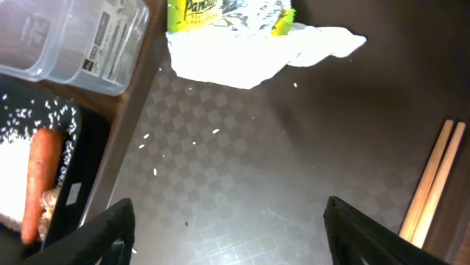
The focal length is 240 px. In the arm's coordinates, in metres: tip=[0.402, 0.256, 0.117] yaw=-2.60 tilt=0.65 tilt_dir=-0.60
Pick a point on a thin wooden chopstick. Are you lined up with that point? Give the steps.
Thin wooden chopstick: at (415, 210)
Spot straight below the gripper: (274, 191)
Offset right in the picture ≈ 0.104 m
Offset up in the picture ≈ -0.011 m
Picture right, in the arm's axes = (cos(yaw), sin(yaw)) = (cos(-2.60), sin(-2.60)) = (-0.857, -0.516)
Picture up, in the arm's axes = (-sin(yaw), cos(yaw)) = (0.516, -0.857)
Move = offset right · picture right + offset up · picture up = 0.104 · (-0.857, -0.516) + (-0.011) · (0.516, -0.857) = (-0.095, -0.044) m
Goal = tip + move = (0.402, 0.256) + (-0.095, -0.044) = (0.307, 0.212) m
Distance to move = √((-0.095)² + (-0.044)²) = 0.105 m
Lined up (within 0.02 m)? 0.105 ≥ 0.02, so no
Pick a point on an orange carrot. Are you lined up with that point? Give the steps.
Orange carrot: at (46, 143)
Spot straight below the gripper: (274, 191)
Offset right in the picture ≈ -0.249 m
Offset up in the picture ≈ 0.045 m
Picture right, in the arm's axes = (cos(yaw), sin(yaw)) = (cos(-2.60), sin(-2.60)) = (-0.857, -0.516)
Picture up, in the arm's axes = (-sin(yaw), cos(yaw)) = (0.516, -0.857)
Move = offset right · picture right + offset up · picture up = -0.249 · (-0.857, -0.516) + 0.045 · (0.516, -0.857) = (0.237, 0.090) m
Goal = tip + move = (0.402, 0.256) + (0.237, 0.090) = (0.639, 0.346) m
Distance to move = √(0.237² + 0.090²) = 0.254 m
Lined up (within 0.02 m)? 0.254 ≥ 0.02, so no
